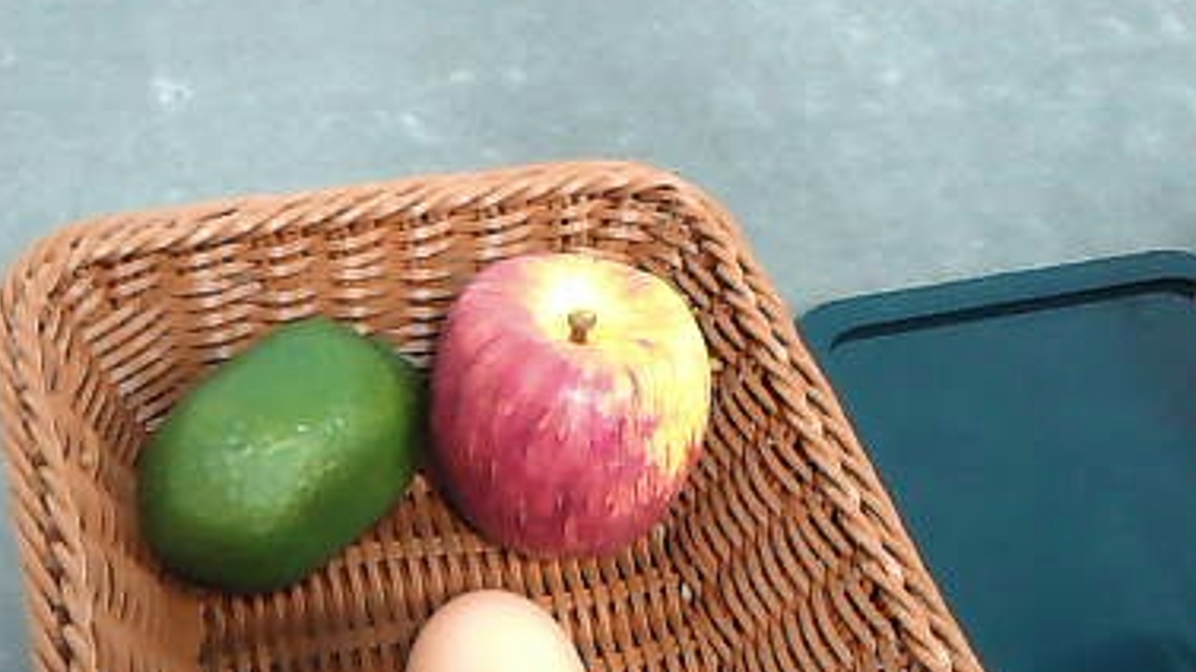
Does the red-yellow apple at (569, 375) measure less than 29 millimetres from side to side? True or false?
false
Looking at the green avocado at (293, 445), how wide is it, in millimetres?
53 millimetres
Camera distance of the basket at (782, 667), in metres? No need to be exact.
0.35 metres
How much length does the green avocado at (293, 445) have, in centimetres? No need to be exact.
8 centimetres
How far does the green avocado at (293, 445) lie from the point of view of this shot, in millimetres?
338 millimetres
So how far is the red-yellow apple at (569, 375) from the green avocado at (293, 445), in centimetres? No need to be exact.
7 centimetres
